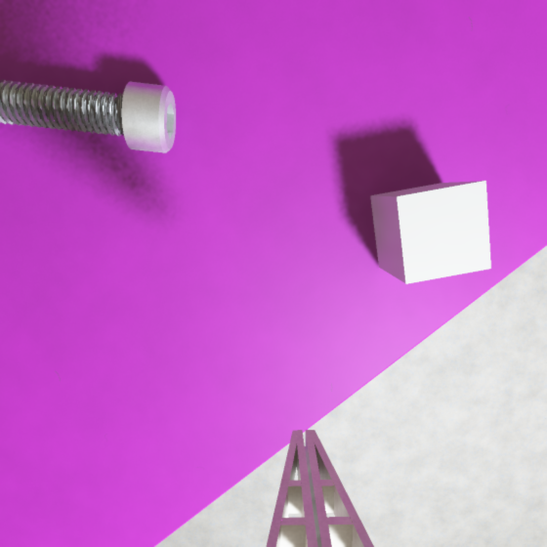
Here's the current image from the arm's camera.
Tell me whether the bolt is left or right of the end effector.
left
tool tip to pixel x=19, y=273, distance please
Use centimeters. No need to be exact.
19
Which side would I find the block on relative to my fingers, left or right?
right
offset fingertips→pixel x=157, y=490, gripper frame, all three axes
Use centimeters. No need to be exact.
8 left, then 11 down, then 10 forward
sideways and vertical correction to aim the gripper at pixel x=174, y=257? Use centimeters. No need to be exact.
7 left, then 5 up
